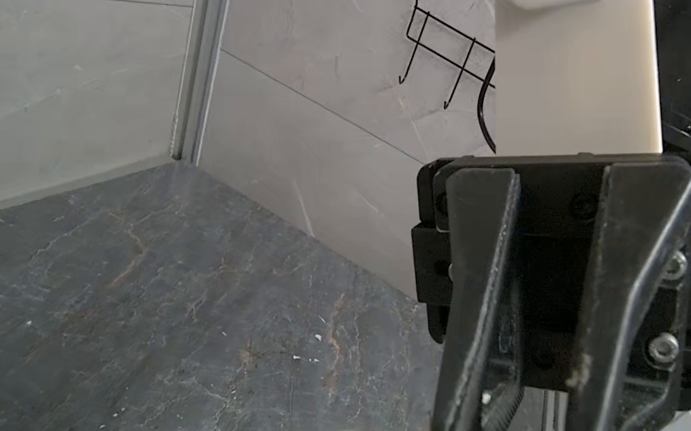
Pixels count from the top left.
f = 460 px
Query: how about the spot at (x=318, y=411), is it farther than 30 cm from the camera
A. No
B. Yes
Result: B
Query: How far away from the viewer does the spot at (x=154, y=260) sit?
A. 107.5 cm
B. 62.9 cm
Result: B
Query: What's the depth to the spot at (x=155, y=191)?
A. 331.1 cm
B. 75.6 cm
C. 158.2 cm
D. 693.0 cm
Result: B
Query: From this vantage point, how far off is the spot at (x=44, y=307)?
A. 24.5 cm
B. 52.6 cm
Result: B
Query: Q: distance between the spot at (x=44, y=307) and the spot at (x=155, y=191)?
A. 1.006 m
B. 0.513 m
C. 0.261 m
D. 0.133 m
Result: C
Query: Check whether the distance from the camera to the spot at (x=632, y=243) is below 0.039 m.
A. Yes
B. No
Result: B
